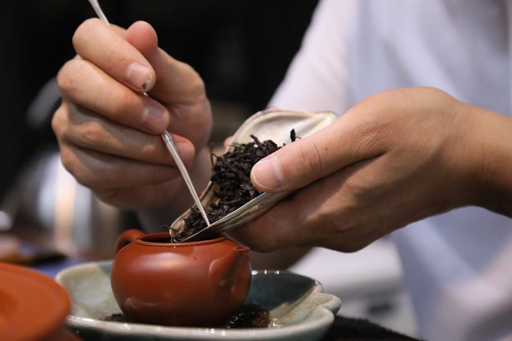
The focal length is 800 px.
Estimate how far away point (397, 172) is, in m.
0.467
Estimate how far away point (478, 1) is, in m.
0.621
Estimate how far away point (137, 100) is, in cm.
48.9
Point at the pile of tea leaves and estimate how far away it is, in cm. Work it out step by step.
Position in the image: (230, 184)
Edges: (179, 240), (292, 129)
Apparent size = sqrt((292 - 179)^2 + (240 - 129)^2) = 158 px
Actual size: about 9.5 cm
Distance = focal length * actual size / apparent size = 800 * 9.5 / 158 = 48.1 cm
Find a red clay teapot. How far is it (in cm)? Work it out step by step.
Position in the image: (179, 279)
Edges: (110, 274), (249, 283)
Apparent size = sqrt((249 - 110)^2 + (283 - 274)^2) = 139 px
Actual size: about 7.3 cm
Distance = focal length * actual size / apparent size = 800 * 7.3 / 139 = 42.0 cm
